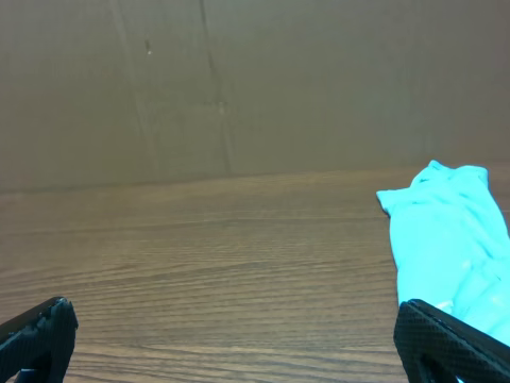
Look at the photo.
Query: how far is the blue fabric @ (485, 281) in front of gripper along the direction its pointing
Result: 17.7 cm
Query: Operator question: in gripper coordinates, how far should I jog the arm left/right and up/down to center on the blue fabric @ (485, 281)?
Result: right by 22.5 cm, down by 13.2 cm
